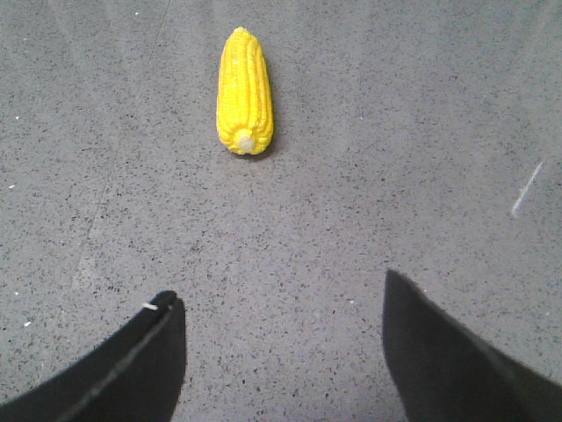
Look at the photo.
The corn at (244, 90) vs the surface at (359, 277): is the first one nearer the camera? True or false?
False.
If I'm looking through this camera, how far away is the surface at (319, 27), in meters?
0.532
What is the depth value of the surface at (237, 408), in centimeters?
26.1
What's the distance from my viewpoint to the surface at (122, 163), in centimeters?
38.6
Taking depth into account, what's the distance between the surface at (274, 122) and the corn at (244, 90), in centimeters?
5.4
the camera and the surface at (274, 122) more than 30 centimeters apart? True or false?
True.
